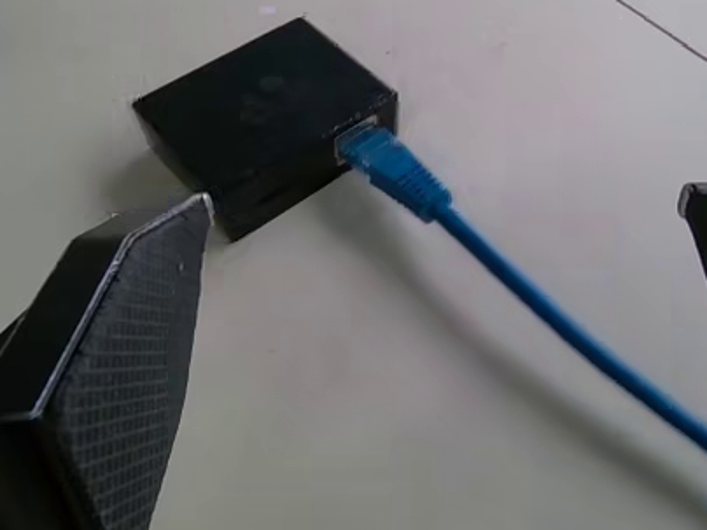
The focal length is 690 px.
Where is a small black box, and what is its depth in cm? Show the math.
Location: (245, 128)
Edge pixels: (181, 174), (358, 64)
Span in the image = √((358 − 181)² + (174 − 64)²) = 208 px
Physical span ≈ 5.8 cm
Distance from the camera = focal length × physical span / span in the image = 690 × 5.8 / 208 = 19.2 cm
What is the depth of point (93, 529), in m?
0.063
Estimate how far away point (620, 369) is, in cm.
15.1
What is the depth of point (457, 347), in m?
0.160
